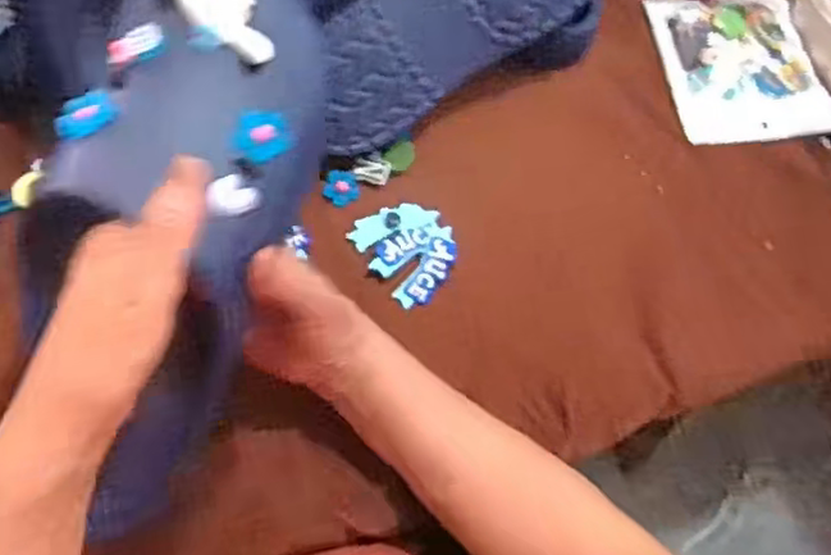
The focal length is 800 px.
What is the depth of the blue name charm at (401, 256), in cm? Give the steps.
Edge pixels: (354, 221), (432, 299)
Real size ≈ 7.4 cm
Size in the image = √((432 − 354)² + (299 − 221)²) = 110 px
Depth = focal length × real size / size in the image = 800 × 7.4 / 110 = 53.8 cm
